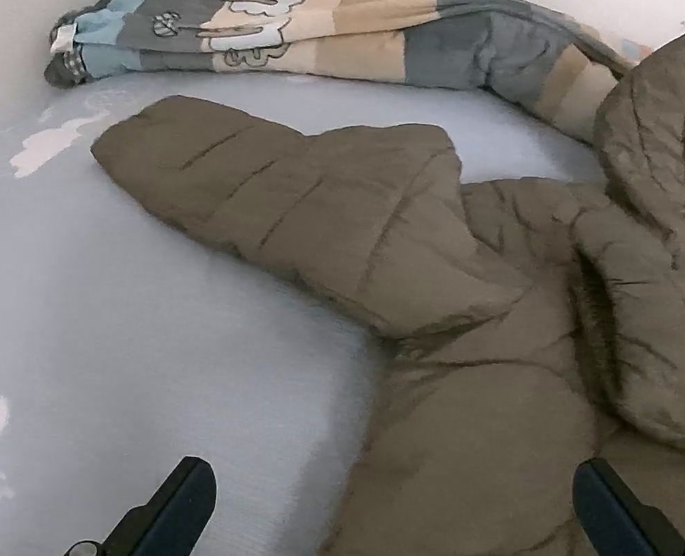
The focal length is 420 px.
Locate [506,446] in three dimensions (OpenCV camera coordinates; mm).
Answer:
(70, 72, 163)

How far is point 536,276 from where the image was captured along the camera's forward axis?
23.9 centimetres

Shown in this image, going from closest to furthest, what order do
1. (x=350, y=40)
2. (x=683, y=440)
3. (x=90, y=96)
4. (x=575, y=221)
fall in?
(x=683, y=440) < (x=575, y=221) < (x=350, y=40) < (x=90, y=96)

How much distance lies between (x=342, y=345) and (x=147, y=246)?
17.5 centimetres

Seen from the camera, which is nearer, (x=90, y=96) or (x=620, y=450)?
(x=620, y=450)

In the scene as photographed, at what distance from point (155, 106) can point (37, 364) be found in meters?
0.303

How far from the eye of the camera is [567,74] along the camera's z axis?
0.404m

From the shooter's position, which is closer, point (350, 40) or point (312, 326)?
point (312, 326)

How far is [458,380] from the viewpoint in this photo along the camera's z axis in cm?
18.4

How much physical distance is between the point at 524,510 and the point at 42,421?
0.272 m

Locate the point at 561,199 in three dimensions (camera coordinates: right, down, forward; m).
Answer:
(0.175, -0.069, 0.310)

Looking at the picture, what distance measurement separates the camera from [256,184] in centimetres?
29.7

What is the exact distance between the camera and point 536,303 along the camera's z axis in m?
0.218

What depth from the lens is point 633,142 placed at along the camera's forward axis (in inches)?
11.65

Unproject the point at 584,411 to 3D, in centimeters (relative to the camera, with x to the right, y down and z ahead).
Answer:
(11.7, 6.3, 17.5)

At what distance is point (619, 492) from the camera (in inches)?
2.84

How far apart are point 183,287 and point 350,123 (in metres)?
0.258

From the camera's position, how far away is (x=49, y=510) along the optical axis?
169 mm

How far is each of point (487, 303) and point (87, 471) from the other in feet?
0.767

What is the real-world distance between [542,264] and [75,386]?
0.306m

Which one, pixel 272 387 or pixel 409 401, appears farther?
pixel 272 387

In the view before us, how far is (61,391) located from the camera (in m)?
0.220

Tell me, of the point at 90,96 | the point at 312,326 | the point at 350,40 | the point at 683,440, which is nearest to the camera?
the point at 683,440
